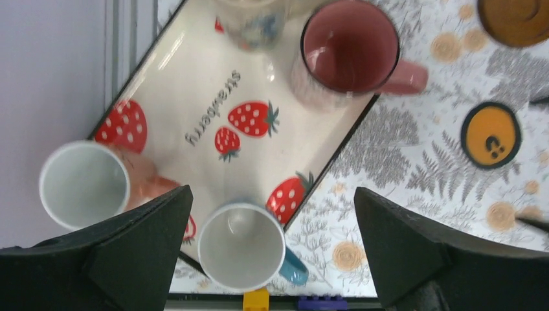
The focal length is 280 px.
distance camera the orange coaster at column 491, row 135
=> 36.8 centimetres
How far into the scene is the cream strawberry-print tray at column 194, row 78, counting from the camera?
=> 35.3 centimetres
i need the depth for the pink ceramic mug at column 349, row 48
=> 33.0 centimetres
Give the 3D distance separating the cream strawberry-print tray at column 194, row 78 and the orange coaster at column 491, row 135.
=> 39.8 centimetres
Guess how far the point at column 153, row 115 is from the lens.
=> 35.2 centimetres
